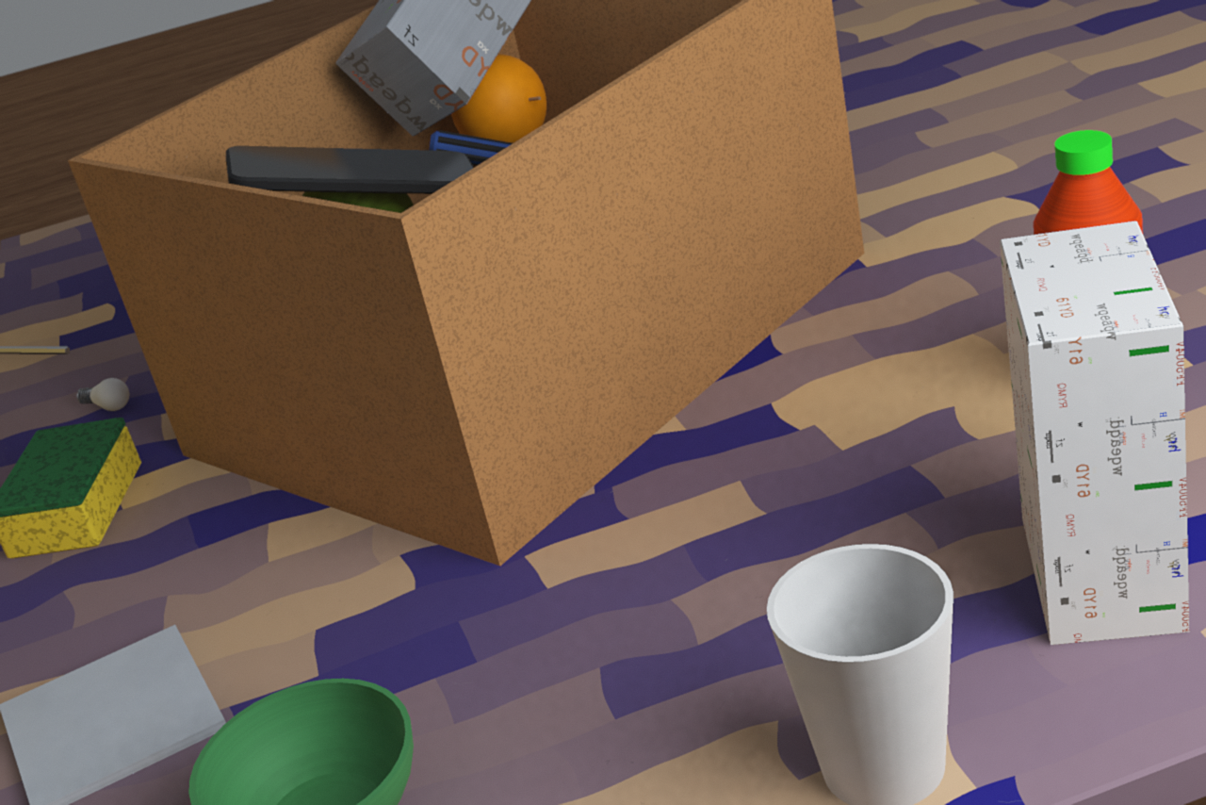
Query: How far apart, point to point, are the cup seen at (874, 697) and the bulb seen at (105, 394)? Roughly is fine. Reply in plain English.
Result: The bulb seen at (105, 394) lies at a distance from the cup seen at (874, 697) of about 71cm.
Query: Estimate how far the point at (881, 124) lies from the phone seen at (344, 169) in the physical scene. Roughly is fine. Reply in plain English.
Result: The distance from the phone seen at (344, 169) to the point at (881, 124) is 55cm.
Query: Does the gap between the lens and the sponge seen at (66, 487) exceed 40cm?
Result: yes
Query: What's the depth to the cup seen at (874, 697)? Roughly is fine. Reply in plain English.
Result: Relative to the camera, the cup seen at (874, 697) sits at a depth of 67cm.
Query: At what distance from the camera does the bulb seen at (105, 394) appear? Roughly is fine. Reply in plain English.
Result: The range from the camera to the bulb seen at (105, 394) is 118cm.
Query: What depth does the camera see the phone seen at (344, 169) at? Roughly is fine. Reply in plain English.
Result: The distance between the lens and the phone seen at (344, 169) is 100cm.
